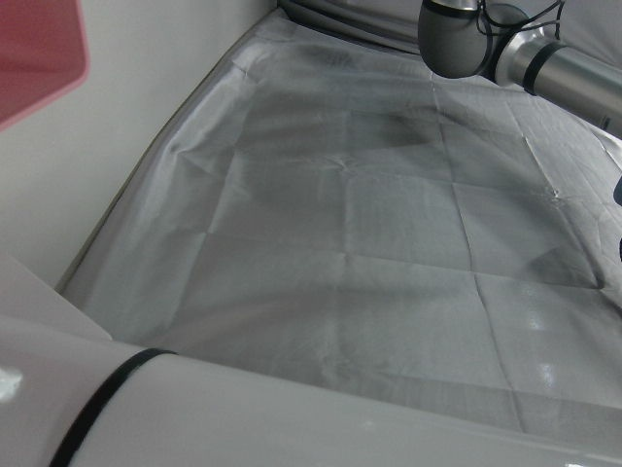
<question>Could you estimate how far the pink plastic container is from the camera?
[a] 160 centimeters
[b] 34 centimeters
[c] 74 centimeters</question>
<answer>[b]</answer>
